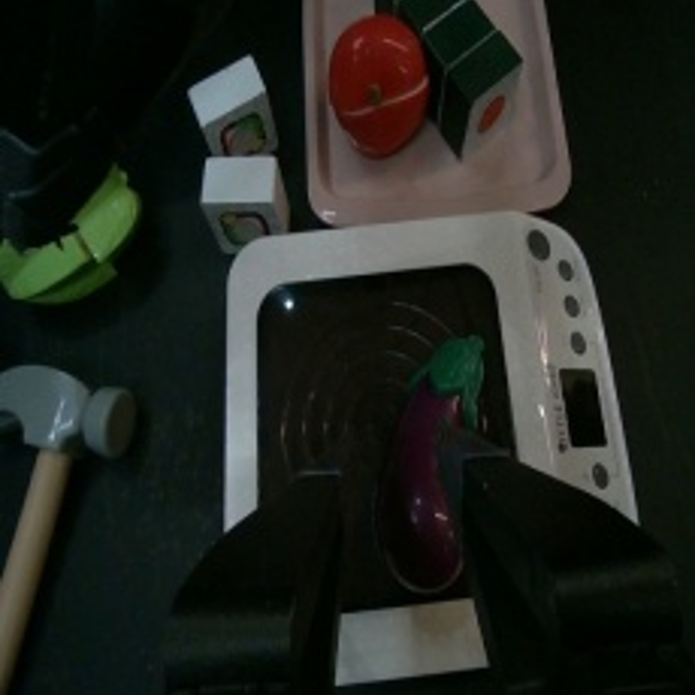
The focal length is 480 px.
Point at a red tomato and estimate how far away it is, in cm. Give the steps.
Pixel: (379, 77)
Endpoints: (330, 86), (430, 86)
Size in the image = 430 - 330 = 100 px
Physical size ≈ 5.7 cm
Distance = focal length * physical size / size in the image = 480 * 5.7 / 100 = 27.4 cm
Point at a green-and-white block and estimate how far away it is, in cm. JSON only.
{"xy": [463, 61], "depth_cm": 26.3}
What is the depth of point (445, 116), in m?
0.280
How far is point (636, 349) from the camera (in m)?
0.258
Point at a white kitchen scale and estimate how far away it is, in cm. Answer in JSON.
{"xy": [539, 439], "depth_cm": 21.3}
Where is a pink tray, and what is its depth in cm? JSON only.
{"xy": [321, 137], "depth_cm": 29.3}
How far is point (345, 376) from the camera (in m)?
0.224
